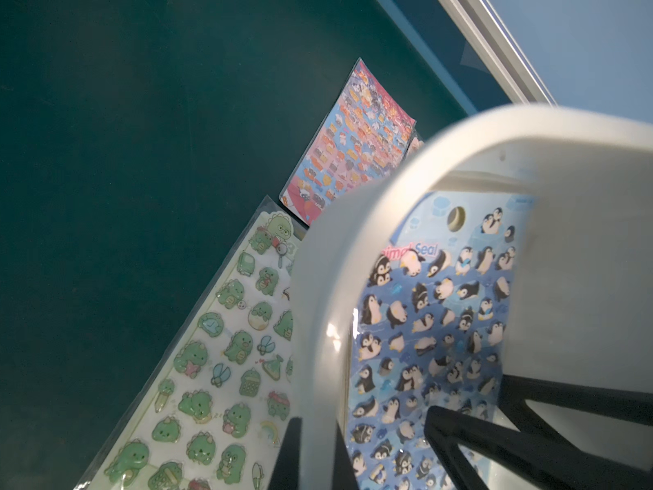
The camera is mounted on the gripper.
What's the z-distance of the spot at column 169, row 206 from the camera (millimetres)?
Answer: 171 mm
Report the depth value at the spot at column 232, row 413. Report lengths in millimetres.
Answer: 158 mm
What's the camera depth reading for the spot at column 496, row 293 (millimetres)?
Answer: 126 mm
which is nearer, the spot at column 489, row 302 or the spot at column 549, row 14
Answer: the spot at column 489, row 302
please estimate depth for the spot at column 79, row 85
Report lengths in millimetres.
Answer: 162 mm
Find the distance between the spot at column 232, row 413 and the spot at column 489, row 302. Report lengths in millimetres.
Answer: 151 mm
